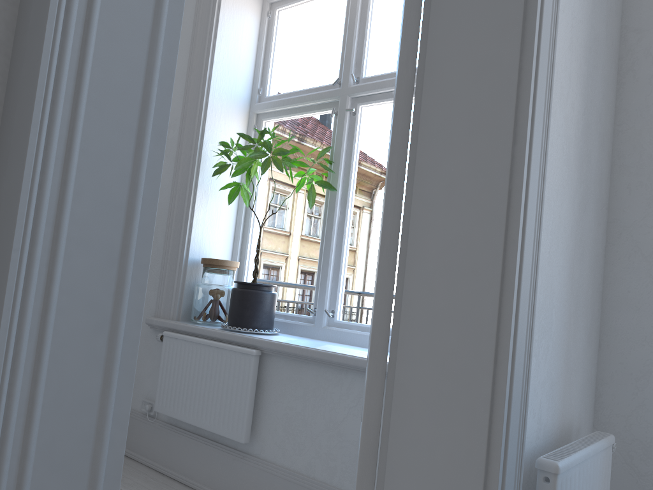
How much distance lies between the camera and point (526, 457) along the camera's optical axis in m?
1.22

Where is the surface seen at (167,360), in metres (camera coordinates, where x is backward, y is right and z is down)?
(-2.81, -0.79, 0.55)

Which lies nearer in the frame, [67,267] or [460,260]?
[67,267]

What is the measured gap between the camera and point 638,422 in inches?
61.8

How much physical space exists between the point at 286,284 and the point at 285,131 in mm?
853

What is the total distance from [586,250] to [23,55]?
1465 mm

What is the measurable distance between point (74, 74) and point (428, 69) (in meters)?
0.92

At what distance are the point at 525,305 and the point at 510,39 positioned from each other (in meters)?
0.50

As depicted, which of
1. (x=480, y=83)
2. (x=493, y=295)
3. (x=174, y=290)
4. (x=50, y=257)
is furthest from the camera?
(x=174, y=290)

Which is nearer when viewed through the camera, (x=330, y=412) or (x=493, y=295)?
(x=493, y=295)

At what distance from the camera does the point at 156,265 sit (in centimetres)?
310

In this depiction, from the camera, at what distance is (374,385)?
3.76 ft

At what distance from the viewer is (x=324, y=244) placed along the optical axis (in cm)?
277

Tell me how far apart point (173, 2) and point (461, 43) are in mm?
829

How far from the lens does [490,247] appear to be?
1045mm

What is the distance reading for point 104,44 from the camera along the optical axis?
1.31ft

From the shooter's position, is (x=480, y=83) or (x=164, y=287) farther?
(x=164, y=287)

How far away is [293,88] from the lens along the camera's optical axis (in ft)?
10.3

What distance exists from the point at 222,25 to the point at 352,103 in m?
0.89

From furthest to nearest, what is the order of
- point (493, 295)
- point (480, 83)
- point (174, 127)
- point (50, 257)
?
point (174, 127) → point (480, 83) → point (493, 295) → point (50, 257)

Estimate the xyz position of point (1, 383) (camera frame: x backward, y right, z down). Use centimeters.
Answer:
(-35, -20, 8)

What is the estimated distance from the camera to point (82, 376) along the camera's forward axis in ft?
1.29

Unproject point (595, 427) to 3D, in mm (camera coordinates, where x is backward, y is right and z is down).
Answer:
(-1636, 778, 513)
